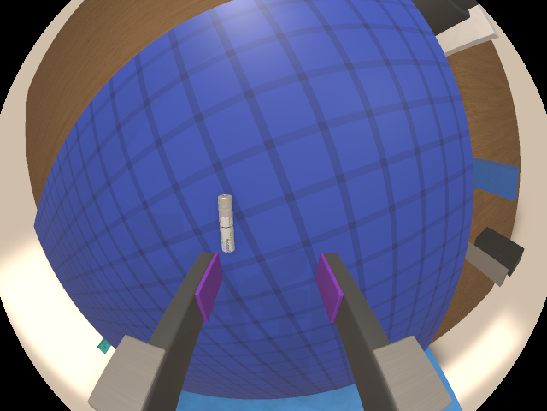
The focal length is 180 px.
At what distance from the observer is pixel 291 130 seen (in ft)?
0.386

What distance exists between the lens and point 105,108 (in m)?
0.106

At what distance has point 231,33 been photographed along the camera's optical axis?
93mm

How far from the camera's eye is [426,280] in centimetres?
16.0

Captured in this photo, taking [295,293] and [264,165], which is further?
[295,293]

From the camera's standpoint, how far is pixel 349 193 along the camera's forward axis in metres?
0.130

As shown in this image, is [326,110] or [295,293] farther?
[295,293]

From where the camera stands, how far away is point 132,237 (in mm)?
146

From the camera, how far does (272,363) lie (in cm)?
20.9

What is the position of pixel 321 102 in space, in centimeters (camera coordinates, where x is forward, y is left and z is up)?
(11.1, -3.5, 7.4)

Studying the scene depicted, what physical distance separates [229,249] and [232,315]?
0.316 ft

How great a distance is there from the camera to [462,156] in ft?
0.373

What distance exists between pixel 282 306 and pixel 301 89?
0.194m

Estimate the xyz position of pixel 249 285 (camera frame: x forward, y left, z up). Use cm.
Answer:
(15.6, 2.2, -7.5)

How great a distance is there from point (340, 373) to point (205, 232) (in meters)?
0.389

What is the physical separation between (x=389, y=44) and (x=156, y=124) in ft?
0.704
